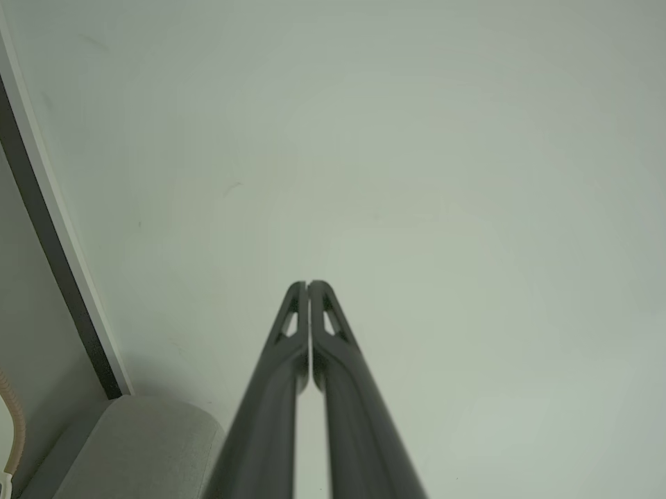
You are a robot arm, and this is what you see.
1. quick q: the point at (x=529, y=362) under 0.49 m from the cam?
No.
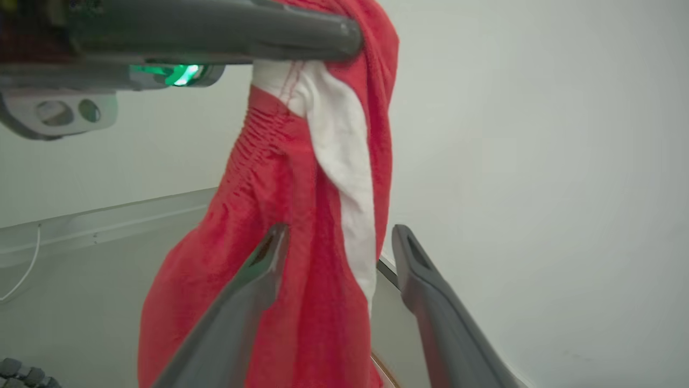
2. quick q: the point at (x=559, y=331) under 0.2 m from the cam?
No.
